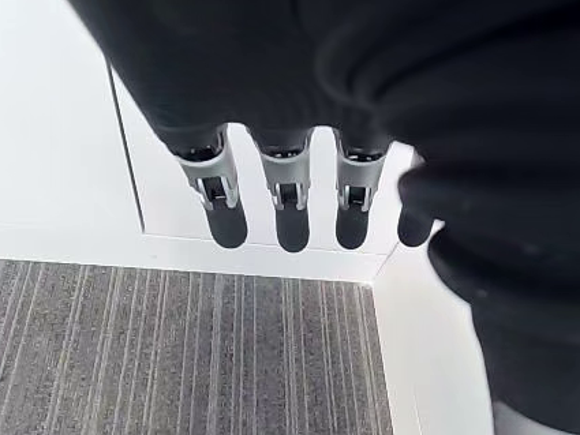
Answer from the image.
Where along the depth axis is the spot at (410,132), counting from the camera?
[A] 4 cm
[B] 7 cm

[B] 7 cm

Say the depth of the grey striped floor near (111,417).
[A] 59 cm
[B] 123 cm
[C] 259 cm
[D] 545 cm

[A] 59 cm

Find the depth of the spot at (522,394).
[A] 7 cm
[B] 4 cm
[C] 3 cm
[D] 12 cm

[A] 7 cm

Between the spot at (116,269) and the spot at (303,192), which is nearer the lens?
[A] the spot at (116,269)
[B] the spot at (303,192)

[B] the spot at (303,192)

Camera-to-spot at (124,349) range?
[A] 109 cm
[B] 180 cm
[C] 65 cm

[C] 65 cm

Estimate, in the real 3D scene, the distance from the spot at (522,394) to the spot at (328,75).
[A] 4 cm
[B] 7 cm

[B] 7 cm

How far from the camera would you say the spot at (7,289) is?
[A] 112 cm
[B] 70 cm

[B] 70 cm

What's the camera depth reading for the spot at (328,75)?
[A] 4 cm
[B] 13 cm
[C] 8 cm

[C] 8 cm

